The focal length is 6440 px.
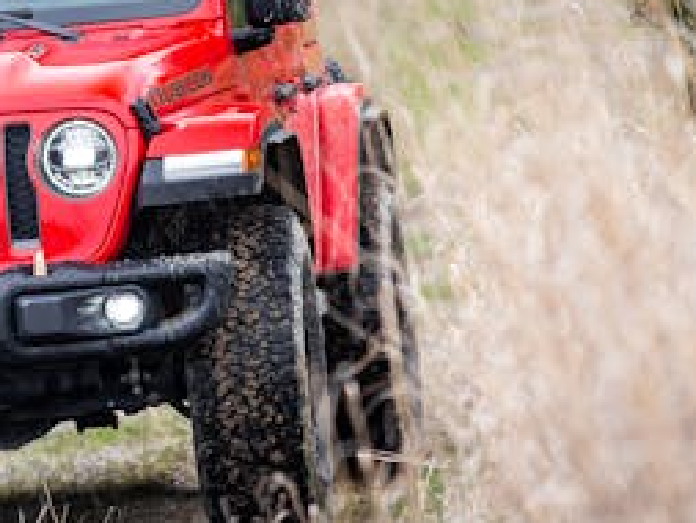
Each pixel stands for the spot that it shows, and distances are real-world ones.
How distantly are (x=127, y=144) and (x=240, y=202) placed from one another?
709 millimetres

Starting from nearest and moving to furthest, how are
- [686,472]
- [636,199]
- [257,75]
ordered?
[686,472] → [636,199] → [257,75]

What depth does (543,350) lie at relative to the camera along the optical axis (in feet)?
39.5

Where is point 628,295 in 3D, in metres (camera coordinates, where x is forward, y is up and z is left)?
(11.73, -0.06, -0.51)

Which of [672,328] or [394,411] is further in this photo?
[394,411]

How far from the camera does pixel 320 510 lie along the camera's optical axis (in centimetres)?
1721

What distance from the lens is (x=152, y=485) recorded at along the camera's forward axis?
72.6ft

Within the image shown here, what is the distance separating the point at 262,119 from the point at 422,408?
118 cm

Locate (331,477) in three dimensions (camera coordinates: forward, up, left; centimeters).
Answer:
(1741, -58, 4)

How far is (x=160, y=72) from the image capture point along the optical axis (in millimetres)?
17319

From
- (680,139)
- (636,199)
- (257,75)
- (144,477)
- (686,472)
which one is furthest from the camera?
(144,477)

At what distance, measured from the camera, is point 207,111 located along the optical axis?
56.8ft

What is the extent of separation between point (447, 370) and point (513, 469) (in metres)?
2.85

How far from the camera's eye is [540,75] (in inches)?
634

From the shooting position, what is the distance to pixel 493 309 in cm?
1506

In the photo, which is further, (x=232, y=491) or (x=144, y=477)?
(x=144, y=477)

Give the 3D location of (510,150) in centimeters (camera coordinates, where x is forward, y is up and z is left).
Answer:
(1491, 26, -38)

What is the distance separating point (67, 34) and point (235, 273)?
1.50 meters

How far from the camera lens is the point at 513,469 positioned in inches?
516

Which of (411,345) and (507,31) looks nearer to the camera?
(411,345)

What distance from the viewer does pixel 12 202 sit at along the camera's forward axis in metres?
16.8

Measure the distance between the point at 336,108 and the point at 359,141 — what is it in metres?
0.17

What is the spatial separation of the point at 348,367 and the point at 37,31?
1376 mm
